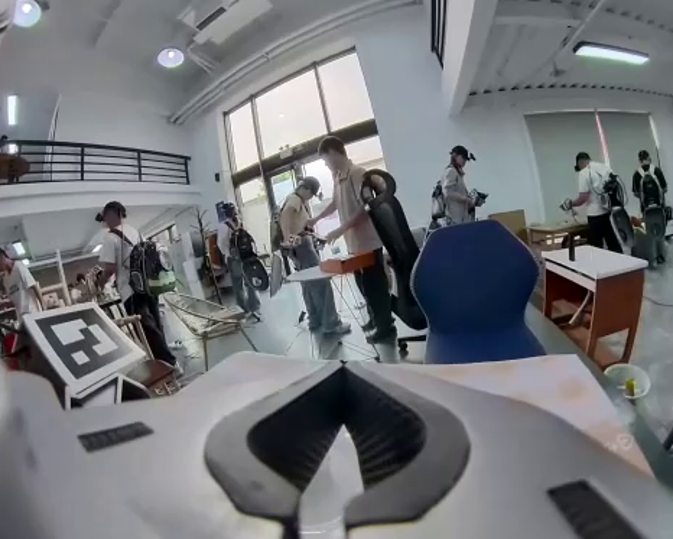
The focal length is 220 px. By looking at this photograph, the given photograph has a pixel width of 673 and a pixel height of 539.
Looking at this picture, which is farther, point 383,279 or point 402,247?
point 383,279

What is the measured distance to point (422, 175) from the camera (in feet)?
9.815

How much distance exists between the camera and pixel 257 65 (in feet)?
10.166

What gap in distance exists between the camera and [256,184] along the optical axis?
4252 millimetres

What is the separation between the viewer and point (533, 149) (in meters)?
2.230

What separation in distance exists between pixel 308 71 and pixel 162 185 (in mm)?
3766

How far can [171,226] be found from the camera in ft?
17.534

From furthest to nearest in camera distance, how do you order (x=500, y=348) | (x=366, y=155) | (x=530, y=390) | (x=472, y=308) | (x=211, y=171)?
(x=211, y=171) → (x=366, y=155) → (x=472, y=308) → (x=500, y=348) → (x=530, y=390)

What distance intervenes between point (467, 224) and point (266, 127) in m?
4.662

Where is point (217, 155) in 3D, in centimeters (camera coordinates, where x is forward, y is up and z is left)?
(408.0, 243.8, 263.8)

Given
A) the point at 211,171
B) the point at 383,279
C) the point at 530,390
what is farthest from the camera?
the point at 211,171

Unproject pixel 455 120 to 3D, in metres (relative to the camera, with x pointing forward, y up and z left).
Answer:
(2.564, 2.213, -1.780)

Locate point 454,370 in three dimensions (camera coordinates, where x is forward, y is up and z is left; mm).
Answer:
(271, -145, -163)

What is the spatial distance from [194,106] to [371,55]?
393.0 centimetres

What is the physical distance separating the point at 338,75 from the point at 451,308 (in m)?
4.519

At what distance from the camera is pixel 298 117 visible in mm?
3656

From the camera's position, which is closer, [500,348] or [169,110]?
[500,348]

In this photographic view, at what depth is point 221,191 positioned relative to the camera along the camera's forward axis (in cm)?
425.5

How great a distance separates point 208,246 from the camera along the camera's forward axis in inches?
165.34

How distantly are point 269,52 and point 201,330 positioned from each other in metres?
4.687

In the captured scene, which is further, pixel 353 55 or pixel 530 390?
pixel 353 55

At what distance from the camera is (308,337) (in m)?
1.916

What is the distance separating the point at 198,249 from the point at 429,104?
5.290 metres
